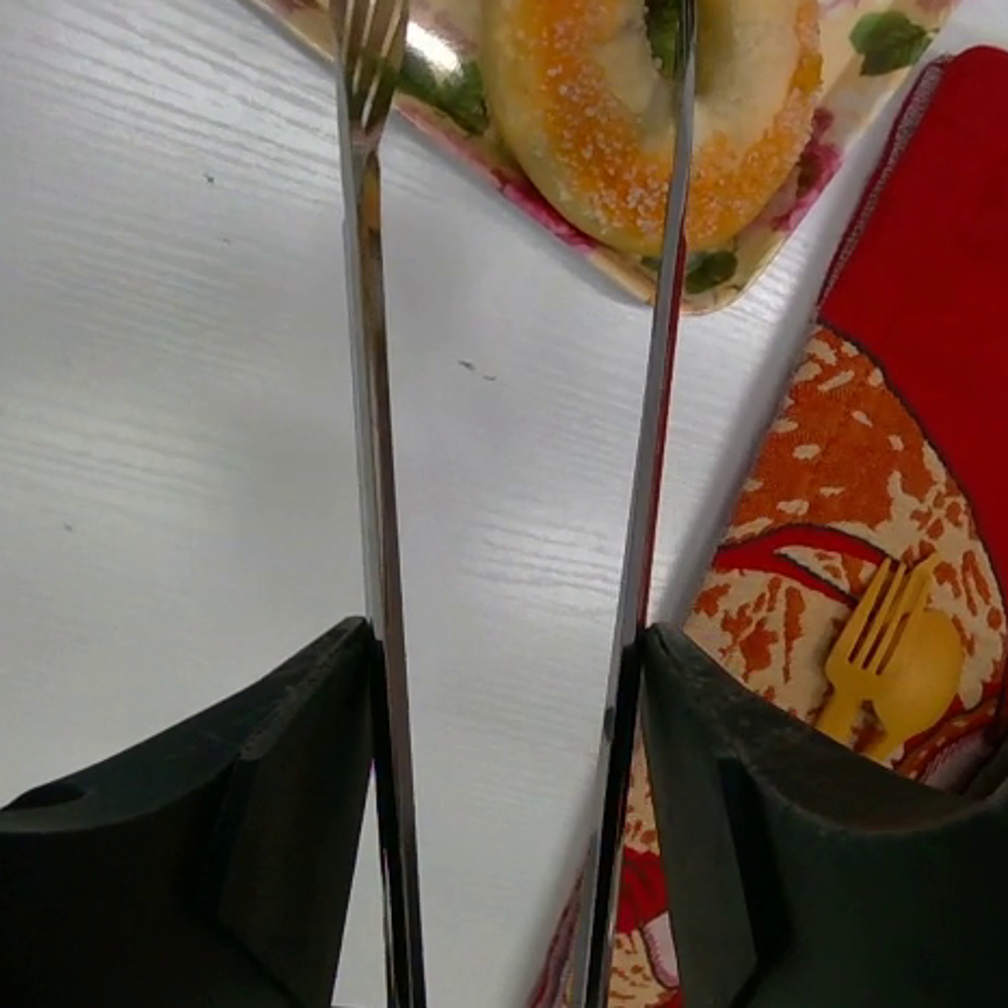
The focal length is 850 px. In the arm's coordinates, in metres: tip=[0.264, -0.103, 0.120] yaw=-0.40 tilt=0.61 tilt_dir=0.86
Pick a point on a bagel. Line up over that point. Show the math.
Bagel: at (578, 91)
Going straight down, the gripper lands at: (447, 474)
Gap right in the image ~ 0.030 m
Gap up in the image ~ 0.098 m
Image right, in the arm's axes = (cos(yaw), sin(yaw)) = (cos(-0.40), sin(-0.40)) = (0.921, -0.389)
Image up, in the arm's axes = (-sin(yaw), cos(yaw)) = (0.389, 0.921)
Move = gap right * image right + gap up * image up = 0.030 * (0.921, -0.389) + 0.098 * (0.389, 0.921) = (0.066, 0.079) m
Target = tip + move = (0.264, -0.103) + (0.066, 0.079) = (0.330, -0.024) m
Distance to move = sqrt(0.066**2 + 0.079**2) = 0.103 m
Lined up before the move (within 0.02 m)? 0.103 >= 0.02, so no
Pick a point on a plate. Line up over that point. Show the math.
Plate: at (877, 42)
Going straight down, the gripper lands at: (447, 474)
Gap right in the image ~ 0.120 m
Gap up in the image ~ 0.117 m
Image right, in the arm's axes = (cos(yaw), sin(yaw)) = (cos(-0.40), sin(-0.40)) = (0.921, -0.389)
Image up, in the arm's axes = (-sin(yaw), cos(yaw)) = (0.389, 0.921)
Move = gap right * image right + gap up * image up = 0.120 * (0.921, -0.389) + 0.117 * (0.389, 0.921) = (0.156, 0.061) m
Target = tip + move = (0.264, -0.103) + (0.156, 0.061) = (0.420, -0.042) m
Distance to move = sqrt(0.156**2 + 0.061**2) = 0.168 m
Lined up before the move (within 0.02 m)? 0.168 >= 0.02, so no
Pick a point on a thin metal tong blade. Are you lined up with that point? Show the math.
Thin metal tong blade: at (632, 606)
Going straight down, the gripper lands at: (447, 474)
Gap right in the image ~ 0.058 m
Gap up in the image ~ -0.047 m
Image right, in the arm's axes = (cos(yaw), sin(yaw)) = (cos(-0.40), sin(-0.40)) = (0.921, -0.389)
Image up, in the arm's axes = (-sin(yaw), cos(yaw)) = (0.389, 0.921)
Move = gap right * image right + gap up * image up = 0.058 * (0.921, -0.389) + (-0.047) * (0.389, 0.921) = (0.035, -0.066) m
Target = tip + move = (0.264, -0.103) + (0.035, -0.066) = (0.299, -0.169) m
Distance to move = sqrt(0.035**2 + (-0.066)**2) = 0.075 m
Lined up (within 0.02 m)? 0.075 >= 0.02, so no
